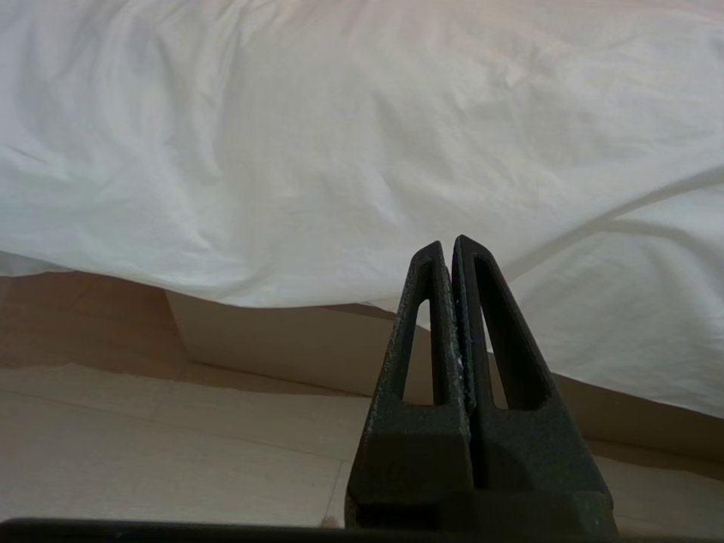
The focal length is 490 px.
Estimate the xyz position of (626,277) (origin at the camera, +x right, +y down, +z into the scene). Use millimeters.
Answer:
(254, 5, 454)

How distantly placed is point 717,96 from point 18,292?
1.286 metres

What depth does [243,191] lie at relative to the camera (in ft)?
1.705

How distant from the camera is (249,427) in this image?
873 mm

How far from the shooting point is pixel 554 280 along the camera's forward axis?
470 mm

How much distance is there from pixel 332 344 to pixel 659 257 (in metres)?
0.527

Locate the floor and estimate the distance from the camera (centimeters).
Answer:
(111, 445), 86.0 centimeters

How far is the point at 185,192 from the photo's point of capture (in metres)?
0.528

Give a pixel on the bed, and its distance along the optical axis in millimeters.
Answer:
(284, 342), 863 millimeters

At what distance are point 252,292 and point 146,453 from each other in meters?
0.478

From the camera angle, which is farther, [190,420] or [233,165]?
[190,420]

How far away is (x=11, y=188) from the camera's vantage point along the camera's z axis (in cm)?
50.1

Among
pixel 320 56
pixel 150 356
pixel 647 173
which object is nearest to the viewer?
pixel 647 173

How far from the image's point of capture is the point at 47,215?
0.512m

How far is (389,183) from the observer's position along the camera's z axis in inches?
19.17

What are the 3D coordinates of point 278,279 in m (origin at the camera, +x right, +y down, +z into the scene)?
(-0.087, 0.008, 0.534)

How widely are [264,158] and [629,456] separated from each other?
2.552 ft

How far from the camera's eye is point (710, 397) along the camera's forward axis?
50.5cm

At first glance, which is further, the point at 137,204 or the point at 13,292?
the point at 13,292
